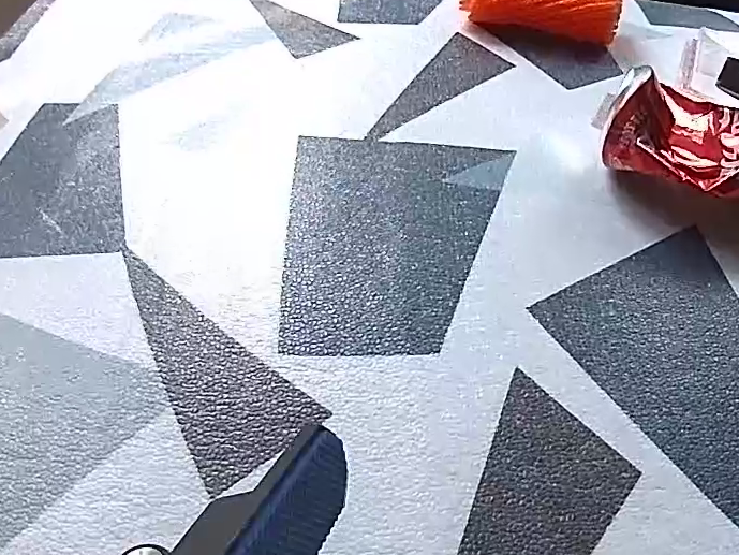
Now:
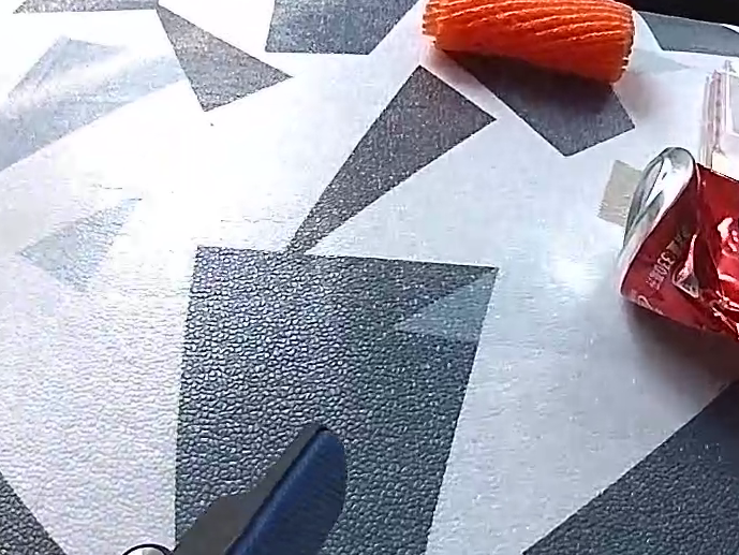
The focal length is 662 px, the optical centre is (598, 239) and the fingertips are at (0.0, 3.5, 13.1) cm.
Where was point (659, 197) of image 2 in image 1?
[624, 92]
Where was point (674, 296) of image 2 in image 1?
[635, 153]
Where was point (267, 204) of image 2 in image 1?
[348, 113]
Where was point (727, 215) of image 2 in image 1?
[684, 114]
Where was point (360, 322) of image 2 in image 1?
[418, 177]
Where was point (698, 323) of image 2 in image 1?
[654, 172]
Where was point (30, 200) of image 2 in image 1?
[161, 111]
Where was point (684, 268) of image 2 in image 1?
[642, 134]
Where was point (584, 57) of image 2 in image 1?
[583, 23]
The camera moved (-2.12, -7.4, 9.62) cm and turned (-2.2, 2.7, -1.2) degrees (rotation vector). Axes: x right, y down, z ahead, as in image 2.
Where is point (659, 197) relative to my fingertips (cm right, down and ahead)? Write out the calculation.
In image 1: (624, 92)
Lens distortion: small
Without the rotation = (624, 92) rotated by (2.2, -2.7, 1.2) degrees = (596, 65)
Disparity in y = 65 - 197 = -132 px
Pixels from centre = 65 - 239 = -174 px
Depth = (focal length · move down - pixels from centre · move ahead) / disparity = (662 · (-7.4) - (-174) · 9.62) / (-132) = (-4898.8 - (-1673.88)) / (-132) = -3224.92 / (-132) = 24.4 cm
Right of the camera = (x - centre x) · depth / focal length = (659 - 598) · 24.4 / 662 = 2.2 cm
Down from the camera = (y - centre y) · depth / focal length = (197 - 239) · 24.4 / 662 = -1.5 cm
Offset = (right, down, depth) - fingertips = (2.2, -1.5, 24.4) - (0.0, 3.5, 13.1) = (2.2, -5.0, 11.3) cm
Is that point where the fingertips would close? no
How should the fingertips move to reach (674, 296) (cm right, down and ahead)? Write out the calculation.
In image 1: (635, 153)
Lens distortion: small
Without the rotation = (635, 153) rotated by (2.2, -2.7, 1.2) degrees = (606, 128)
Disparity in y = 128 - 296 = -168 px
Pixels from centre = 128 - 239 = -111 px
Depth = (focal length · move down - pixels from centre · move ahead) / disparity = (662 · (-7.4) - (-111) · 9.62) / (-168) = (-4898.8 - (-1067.82)) / (-168) = -3830.98 / (-168) = 22.8 cm
Right of the camera = (x - centre x) · depth / focal length = (674 - 598) · 22.8 / 662 = 2.6 cm
Down from the camera = (y - centre y) · depth / focal length = (296 - 239) · 22.8 / 662 = 2.0 cm
Offset = (right, down, depth) - fingertips = (2.6, 2.0, 22.8) - (0.0, 3.5, 13.1) = (2.6, -1.5, 9.7) cm
Is that point where the fingertips would close? no
